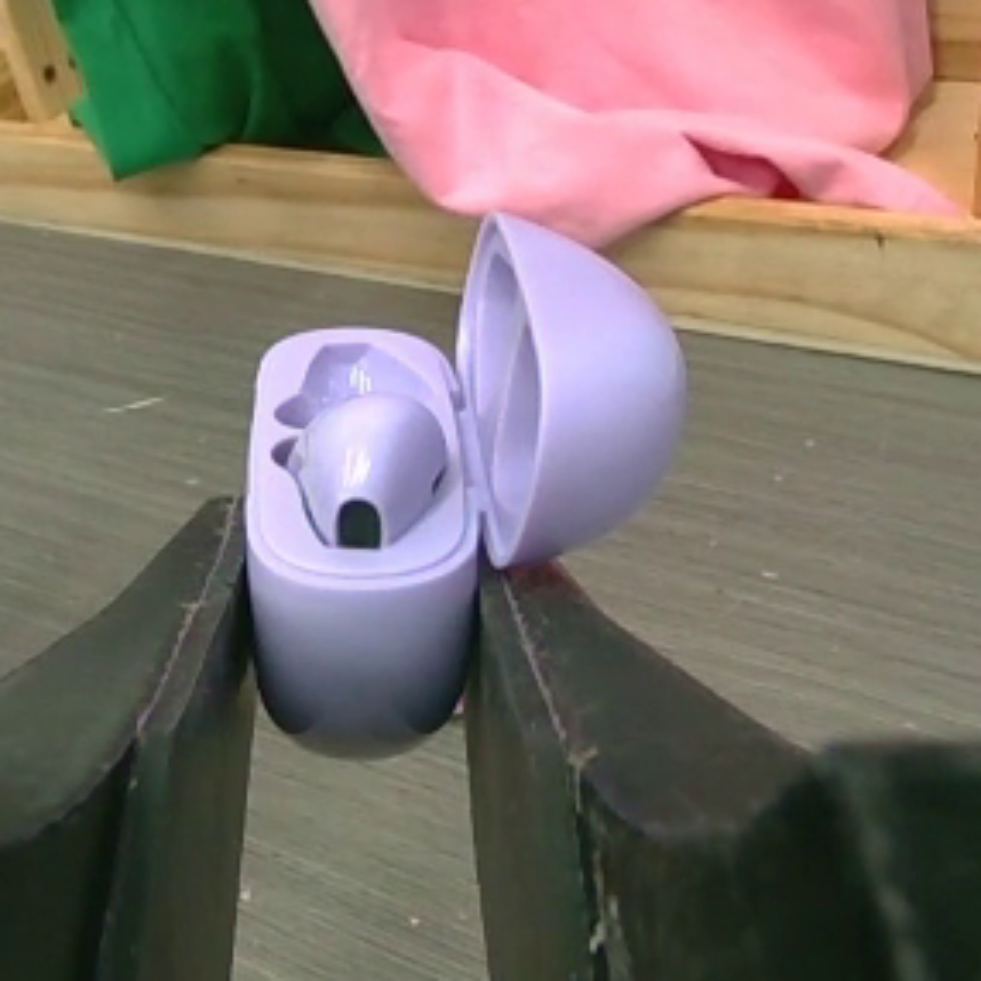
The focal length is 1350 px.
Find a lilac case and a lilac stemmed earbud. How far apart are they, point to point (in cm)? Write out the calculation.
Lilac case: at (560, 409), depth ≈ 10.7 cm
Lilac stemmed earbud: at (372, 461), depth ≈ 11.5 cm
Difference across the image ≈ 1.6 cm
Depth difference = 11.5 - 10.7 = 0.8 cm
Total distance = √(difference across the image² + depth difference²) = √(1.6² + 0.8²) = 1.8 cm
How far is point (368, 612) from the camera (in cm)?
11.0
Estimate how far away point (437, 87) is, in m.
0.48
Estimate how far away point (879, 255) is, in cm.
45.1
